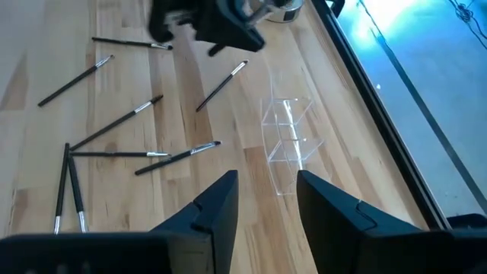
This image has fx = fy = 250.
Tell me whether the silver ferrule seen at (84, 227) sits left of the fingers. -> Yes
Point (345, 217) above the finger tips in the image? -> No
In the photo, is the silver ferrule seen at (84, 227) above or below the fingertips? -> Below
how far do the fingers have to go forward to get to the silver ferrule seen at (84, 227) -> 0.154 m
